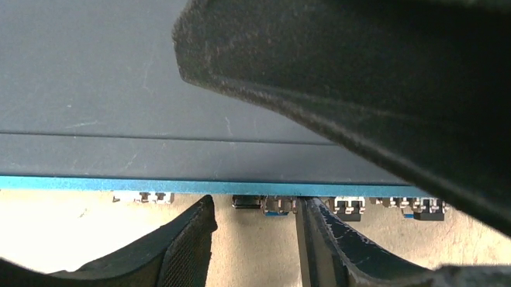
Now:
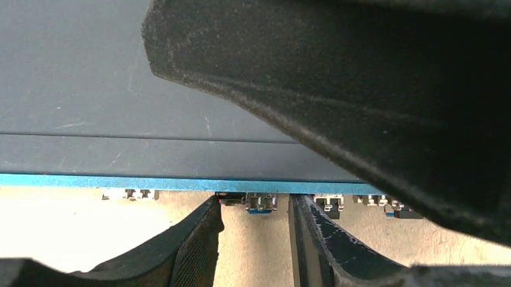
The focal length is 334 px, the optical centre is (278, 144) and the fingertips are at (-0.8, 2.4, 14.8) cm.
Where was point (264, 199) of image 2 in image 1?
[284, 202]
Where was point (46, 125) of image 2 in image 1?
[56, 124]
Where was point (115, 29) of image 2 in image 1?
[129, 22]
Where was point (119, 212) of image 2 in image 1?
[127, 215]
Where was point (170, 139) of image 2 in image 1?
[188, 139]
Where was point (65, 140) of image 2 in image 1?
[77, 141]
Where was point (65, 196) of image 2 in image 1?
[72, 199]
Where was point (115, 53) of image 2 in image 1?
[130, 47]
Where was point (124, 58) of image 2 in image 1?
[140, 53]
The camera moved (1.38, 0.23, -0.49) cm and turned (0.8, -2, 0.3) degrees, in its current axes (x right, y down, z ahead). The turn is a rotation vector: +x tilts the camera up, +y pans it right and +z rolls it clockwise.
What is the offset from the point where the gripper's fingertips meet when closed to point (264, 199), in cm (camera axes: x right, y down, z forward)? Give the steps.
Match in image 1: (284, 202)
Lens distortion: small
With the camera's turn undone = (284, 202) rotated by (-0.8, 2, -0.3) degrees = (296, 207)
Disparity in x = 296 - 264 = 32 px
Pixels from centre = 296 - 278 = 18 px
Depth = (focal length * move right - pixels from centre * move ahead) / disparity = (334 * 1.38 - 18 * (-0.49)) / 32 = (460.92 - (-8.82)) / 32 = 469.74 / 32 = 14.7 cm
Right of the camera = (x - centre x) * depth / focal length = (264 - 278) * 14.7 / 334 = -0.6 cm
Down from the camera = (y - centre y) * depth / focal length = (199 - 144) * 14.7 / 334 = 2.4 cm
From the fingertips = (right, down, depth) - fingertips = (-0.6, 2.4, 14.7) - (-0.8, 2.4, 14.8) = (0.2, 0.0, -0.1) cm
Would closing now pinch that exact spot? yes
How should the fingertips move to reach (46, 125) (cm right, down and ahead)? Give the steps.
Match in image 1: (56, 124)
Lens distortion: small
With the camera's turn undone = (56, 124) rotated by (-0.8, 2, -0.3) degrees = (72, 130)
Disparity in x = 72 - 46 = 26 px
Pixels from centre = 72 - 278 = -206 px
Depth = (focal length * move right - pixels from centre * move ahead) / disparity = (334 * 1.38 - (-206) * (-0.49)) / 26 = (460.92 - 100.94) / 26 = 359.98 / 26 = 13.8 cm
Right of the camera = (x - centre x) * depth / focal length = (46 - 278) * 13.8 / 334 = -9.6 cm
Down from the camera = (y - centre y) * depth / focal length = (125 - 144) * 13.8 / 334 = -0.8 cm
From the fingertips = (right, down, depth) - fingertips = (-9.6, -0.8, 13.8) - (-0.8, 2.4, 14.8) = (-8.8, -3.2, -1.0) cm
Would closing now pinch that exact spot? no
